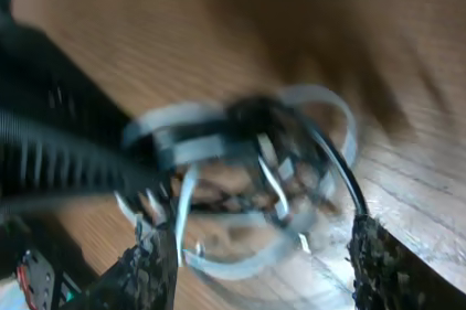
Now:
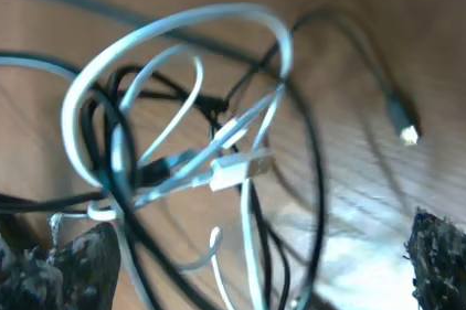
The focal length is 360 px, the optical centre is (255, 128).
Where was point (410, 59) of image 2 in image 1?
[345, 6]
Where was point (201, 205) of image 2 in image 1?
hidden
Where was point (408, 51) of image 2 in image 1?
out of view
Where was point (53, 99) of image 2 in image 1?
hidden
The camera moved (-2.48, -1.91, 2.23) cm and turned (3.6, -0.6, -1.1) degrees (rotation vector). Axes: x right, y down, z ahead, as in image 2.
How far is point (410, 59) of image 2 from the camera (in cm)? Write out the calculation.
In image 1: (345, 6)
Lens distortion: small
Corrected for the turn = (345, 6) rotated by (-3.6, 0.6, 1.1) degrees = (349, 32)
Parallax in x = 349 - 410 = -61 px
Pixels from centre = 349 - 255 = 94 px
Depth = (focal length * move right - pixels from centre * move ahead) / parallax = (360 * (-2.48) - 94 * 2.23) / (-61) = (-892.8 - 209.62) / (-61) = -1102.42 / (-61) = 18.1 cm
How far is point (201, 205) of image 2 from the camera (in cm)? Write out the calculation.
In image 1: hidden, so can't triangulate
Depth ~ 26.4 cm
